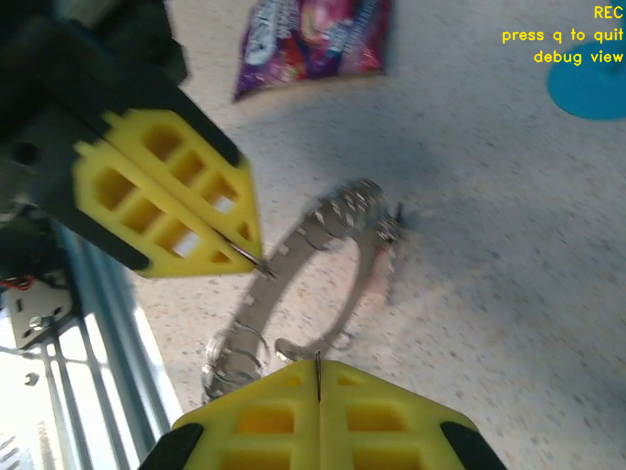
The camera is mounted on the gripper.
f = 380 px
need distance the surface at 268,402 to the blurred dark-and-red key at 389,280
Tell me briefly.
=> Best guess: 21.7cm.
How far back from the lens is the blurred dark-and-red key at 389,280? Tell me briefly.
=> 27.9cm.
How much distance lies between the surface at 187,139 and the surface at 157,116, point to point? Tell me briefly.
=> I get 1.0cm.
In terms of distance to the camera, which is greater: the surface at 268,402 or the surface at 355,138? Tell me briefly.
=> The surface at 355,138 is more distant.
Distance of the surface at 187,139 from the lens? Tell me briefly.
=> Depth: 11.6cm.
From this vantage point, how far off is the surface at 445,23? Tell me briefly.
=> It's about 35.5cm away.
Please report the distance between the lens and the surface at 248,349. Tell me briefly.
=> About 14.6cm from the camera.
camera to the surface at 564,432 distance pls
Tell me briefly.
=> Close to 21.7cm.
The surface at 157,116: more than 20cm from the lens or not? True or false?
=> False
